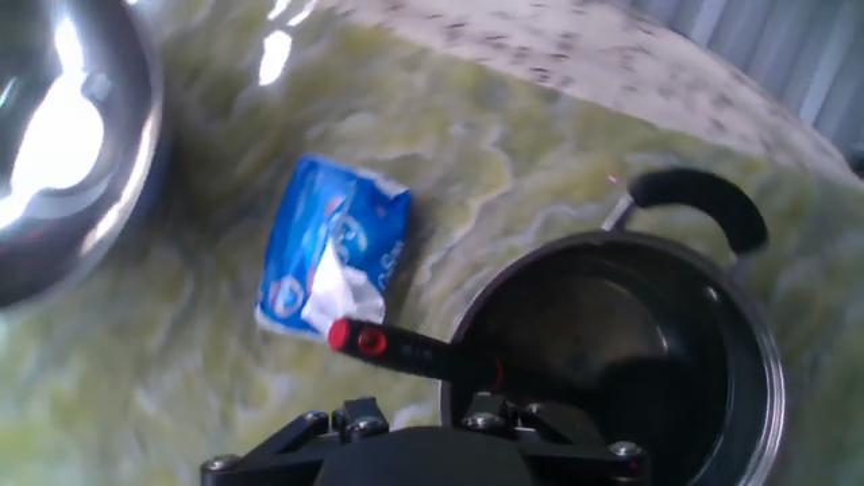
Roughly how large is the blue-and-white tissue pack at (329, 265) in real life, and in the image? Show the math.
Physical size ≈ 14.4 cm
Opposite edges: (309, 338), (356, 169)
Size in the image = √((356 − 309)² + (338 − 169)²) = 175 px
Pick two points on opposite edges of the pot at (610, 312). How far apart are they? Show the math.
Physical size ≈ 18.6 cm
Opposite edges: (560, 240), (783, 397)
Size in the image = √((783 − 560)² + (397 − 240)²) = 273 px
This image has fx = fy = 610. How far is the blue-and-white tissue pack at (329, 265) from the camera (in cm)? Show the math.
Distance from the camera = focal length × physical size ÷ size in the image = 610 × 14.4 ÷ 175 = 50.2 cm
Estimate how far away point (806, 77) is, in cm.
55.5
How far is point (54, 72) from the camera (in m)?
0.52
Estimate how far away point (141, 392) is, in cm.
53.7
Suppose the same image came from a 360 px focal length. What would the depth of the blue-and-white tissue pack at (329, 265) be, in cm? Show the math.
Distance from the camera = focal length × physical size ÷ size in the image = 360 × 14.4 ÷ 175 = 29.6 cm
